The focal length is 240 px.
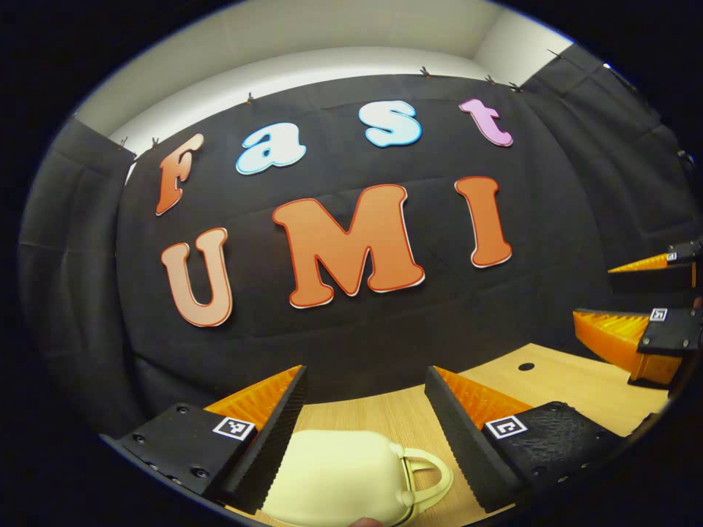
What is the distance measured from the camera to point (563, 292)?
636 mm

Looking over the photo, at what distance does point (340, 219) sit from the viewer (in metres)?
0.64

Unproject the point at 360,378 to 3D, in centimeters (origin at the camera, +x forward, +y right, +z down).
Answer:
(65.3, 2.4, 40.6)

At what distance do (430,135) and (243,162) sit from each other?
25.14 inches

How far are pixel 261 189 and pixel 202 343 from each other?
0.60 metres

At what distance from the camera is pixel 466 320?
0.65m

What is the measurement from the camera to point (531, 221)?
649 millimetres

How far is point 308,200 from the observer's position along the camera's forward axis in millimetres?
644

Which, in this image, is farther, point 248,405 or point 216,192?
point 216,192

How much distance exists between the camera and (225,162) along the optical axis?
0.66 m

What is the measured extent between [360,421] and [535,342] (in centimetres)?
70.2

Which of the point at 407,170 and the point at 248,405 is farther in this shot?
the point at 407,170

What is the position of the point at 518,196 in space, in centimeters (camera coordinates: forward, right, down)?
(65.0, 58.8, -27.8)

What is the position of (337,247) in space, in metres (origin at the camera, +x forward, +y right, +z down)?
(0.640, -0.039, -0.049)

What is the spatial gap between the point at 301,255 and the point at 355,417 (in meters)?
0.57

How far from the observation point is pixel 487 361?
648 mm

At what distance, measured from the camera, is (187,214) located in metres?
0.65

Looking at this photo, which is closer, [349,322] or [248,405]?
[248,405]

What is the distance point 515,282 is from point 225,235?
94.6cm

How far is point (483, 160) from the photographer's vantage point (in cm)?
65.4

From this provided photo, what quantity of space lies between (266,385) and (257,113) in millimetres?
978
